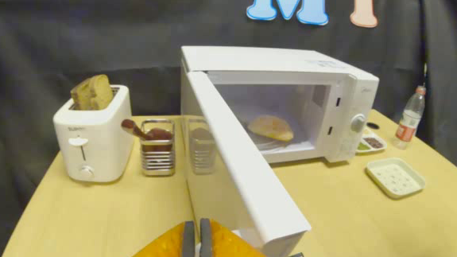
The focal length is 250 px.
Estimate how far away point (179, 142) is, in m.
0.66
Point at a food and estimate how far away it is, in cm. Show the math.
Location: (270, 126)
Edge pixels: (250, 122), (293, 132)
Size in pixels = √((293 − 250)² + (132 − 122)²) = 44 px
Real size ≈ 11.6 cm
Distance from the camera = focal length × real size ÷ size in pixels = 250 × 11.6 ÷ 44 = 65.9 cm
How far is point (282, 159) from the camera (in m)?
0.59
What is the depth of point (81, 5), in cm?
65.4
